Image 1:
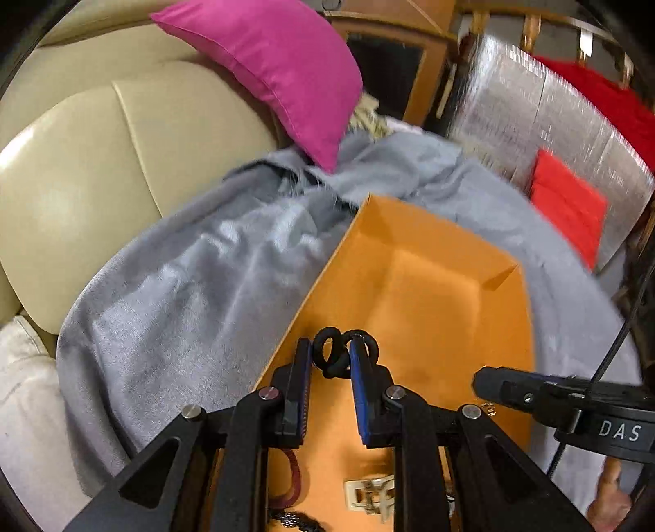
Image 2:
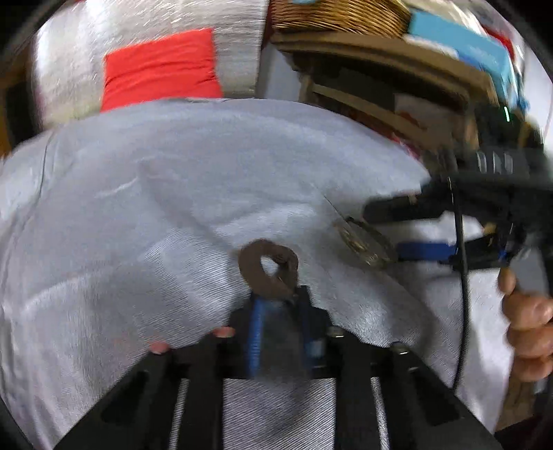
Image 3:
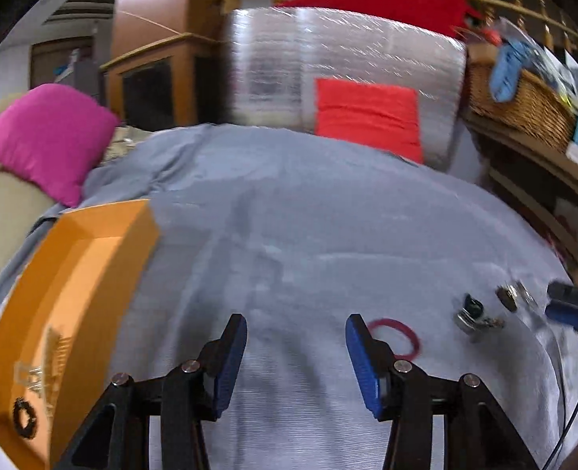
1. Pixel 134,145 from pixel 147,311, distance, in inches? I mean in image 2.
11.7
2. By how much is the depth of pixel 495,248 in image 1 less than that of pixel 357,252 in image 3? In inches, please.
3.2
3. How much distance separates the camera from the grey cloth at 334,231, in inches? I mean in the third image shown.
13.9
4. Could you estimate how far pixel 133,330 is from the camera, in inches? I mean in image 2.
4.0
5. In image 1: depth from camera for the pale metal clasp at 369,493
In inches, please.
4.6
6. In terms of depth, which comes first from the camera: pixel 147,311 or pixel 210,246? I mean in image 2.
pixel 147,311
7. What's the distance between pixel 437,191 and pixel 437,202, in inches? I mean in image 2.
0.3
